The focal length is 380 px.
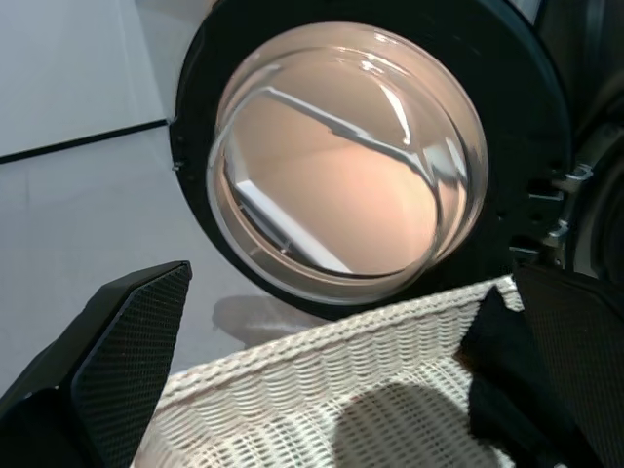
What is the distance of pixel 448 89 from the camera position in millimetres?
323

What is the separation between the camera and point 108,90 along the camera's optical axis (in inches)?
61.34

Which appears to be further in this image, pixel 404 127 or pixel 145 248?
pixel 145 248

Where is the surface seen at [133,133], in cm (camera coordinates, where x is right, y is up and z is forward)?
(-78.3, 45.6, 167.8)

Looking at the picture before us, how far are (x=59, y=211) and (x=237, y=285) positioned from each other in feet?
2.340

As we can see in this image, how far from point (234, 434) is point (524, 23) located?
1.266 feet

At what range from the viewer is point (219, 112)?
0.409 metres

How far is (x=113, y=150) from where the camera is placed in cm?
153.4

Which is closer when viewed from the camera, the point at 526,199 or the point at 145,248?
the point at 526,199

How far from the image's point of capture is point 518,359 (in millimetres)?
319

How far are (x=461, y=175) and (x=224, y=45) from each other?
258 millimetres

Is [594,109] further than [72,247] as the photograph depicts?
No

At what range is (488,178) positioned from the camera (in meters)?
0.361

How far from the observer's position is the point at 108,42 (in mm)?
1468

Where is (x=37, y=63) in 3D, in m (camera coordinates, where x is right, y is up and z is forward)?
(-1.003, 0.633, 1.388)

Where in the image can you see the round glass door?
(341, 156)

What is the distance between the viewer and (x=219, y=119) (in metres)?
0.408

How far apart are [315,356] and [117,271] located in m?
0.848
